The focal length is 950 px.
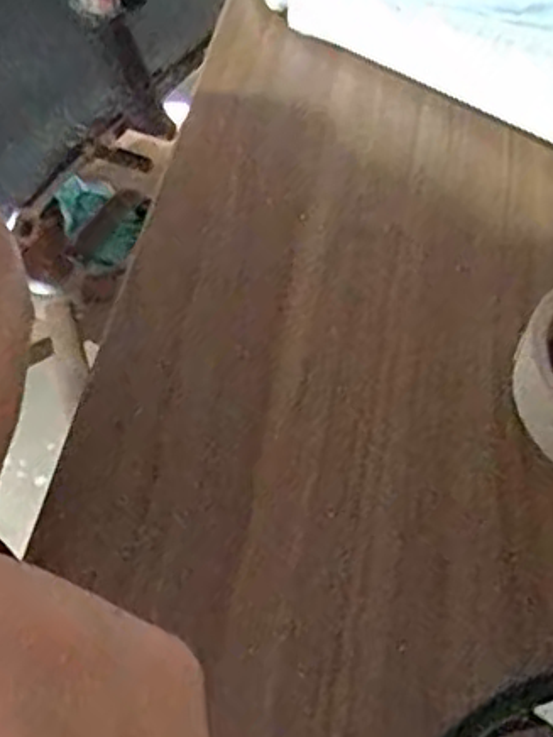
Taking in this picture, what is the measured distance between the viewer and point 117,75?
0.743m

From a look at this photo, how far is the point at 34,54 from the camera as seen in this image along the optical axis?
2.395ft

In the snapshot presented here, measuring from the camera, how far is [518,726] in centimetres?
17.3

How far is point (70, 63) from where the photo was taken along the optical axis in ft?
2.367
